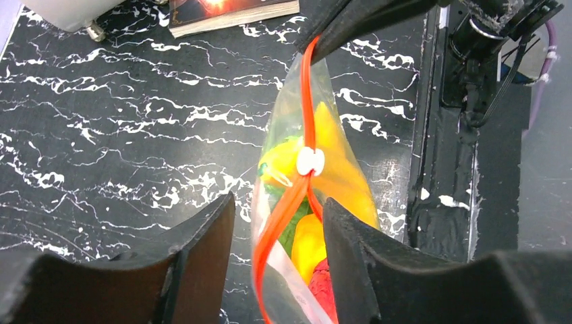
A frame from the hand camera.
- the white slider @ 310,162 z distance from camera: 15.6cm
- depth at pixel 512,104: 39.1cm
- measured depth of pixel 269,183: 16.6cm
